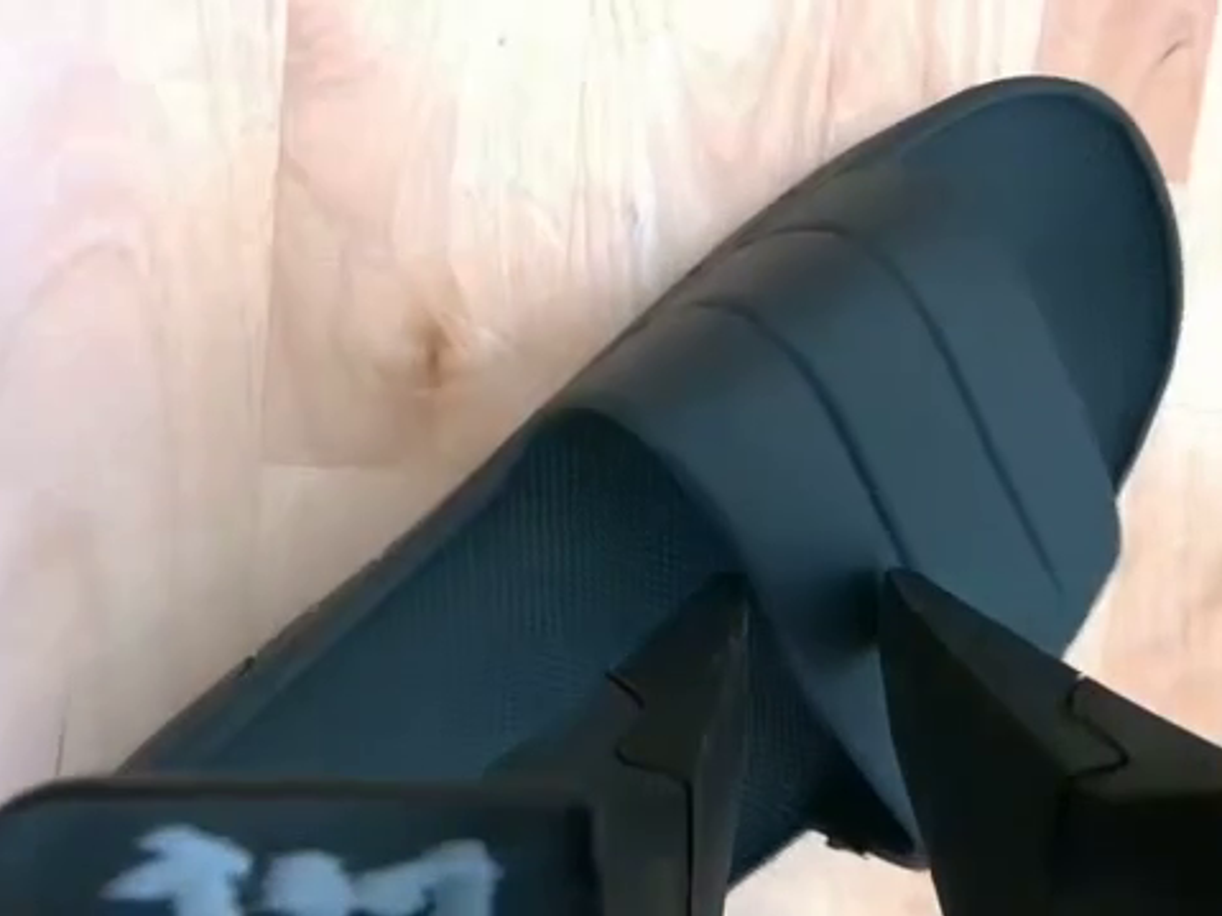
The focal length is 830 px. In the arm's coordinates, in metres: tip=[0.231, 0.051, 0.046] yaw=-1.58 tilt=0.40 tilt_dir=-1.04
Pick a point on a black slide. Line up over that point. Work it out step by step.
Black slide: at (866, 406)
Going straight down, the gripper lands at: (783, 585)
Error right in the image ≈ 0.017 m
Error up in the image ≈ 0.024 m
Image right, in the arm's axes = (cos(yaw), sin(yaw)) = (cos(-1.58), sin(-1.58)) = (-0.009, -1.000)
Image up, in the arm's axes = (-sin(yaw), cos(yaw)) = (1.000, -0.009)
Move = error right × image right + error up × image up = 0.017 × (-0.009, -1.000) + 0.024 × (1.000, -0.009) = (0.024, -0.017) m
New position = tip + move = (0.231, 0.051) + (0.024, -0.017) = (0.255, 0.034) m
Distance to move = √(0.024² + (-0.017)²) = 0.029 m
Lined up to begin with (within 0.02 m)? 0.029 ≥ 0.02, so no
